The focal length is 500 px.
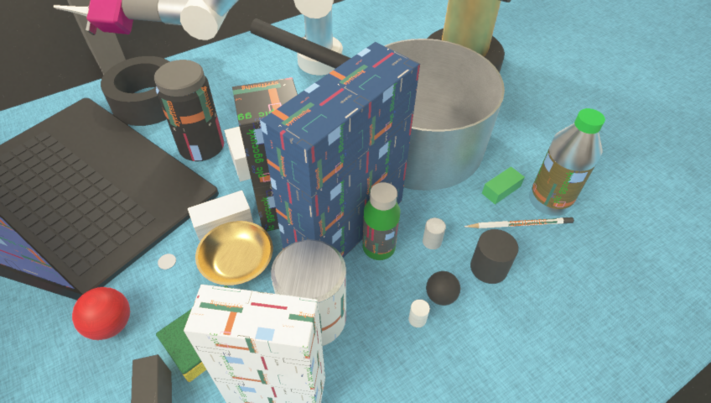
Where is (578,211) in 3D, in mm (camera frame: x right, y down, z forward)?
(305, 13, 680)

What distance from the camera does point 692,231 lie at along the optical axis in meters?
0.66

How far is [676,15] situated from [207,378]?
3.574 feet

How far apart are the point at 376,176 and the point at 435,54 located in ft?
0.91

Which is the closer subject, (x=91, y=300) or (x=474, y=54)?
(x=91, y=300)

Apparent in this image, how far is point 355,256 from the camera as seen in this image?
62.9 centimetres

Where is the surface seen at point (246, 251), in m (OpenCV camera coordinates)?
(-0.137, 0.063, 0.627)

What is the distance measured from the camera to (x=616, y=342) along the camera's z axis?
562mm

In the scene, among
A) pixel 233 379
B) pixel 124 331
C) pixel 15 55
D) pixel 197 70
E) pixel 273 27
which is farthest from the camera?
pixel 15 55

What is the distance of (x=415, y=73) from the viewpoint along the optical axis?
0.52m

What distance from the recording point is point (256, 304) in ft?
1.28

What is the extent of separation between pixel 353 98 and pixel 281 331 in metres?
0.23

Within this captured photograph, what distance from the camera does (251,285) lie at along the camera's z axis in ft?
1.97

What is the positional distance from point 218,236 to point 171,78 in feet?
0.69

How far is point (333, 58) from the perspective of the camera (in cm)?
69.5

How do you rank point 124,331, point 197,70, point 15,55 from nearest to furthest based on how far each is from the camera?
point 124,331
point 197,70
point 15,55

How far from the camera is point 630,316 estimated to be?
582mm

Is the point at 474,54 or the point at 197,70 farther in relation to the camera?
the point at 474,54

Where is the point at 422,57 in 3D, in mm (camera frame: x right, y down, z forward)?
(101, -219, 756)

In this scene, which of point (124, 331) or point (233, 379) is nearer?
point (233, 379)

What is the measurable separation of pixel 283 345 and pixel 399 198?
0.34m

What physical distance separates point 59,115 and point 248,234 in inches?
15.38

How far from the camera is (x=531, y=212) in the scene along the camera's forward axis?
67.7cm
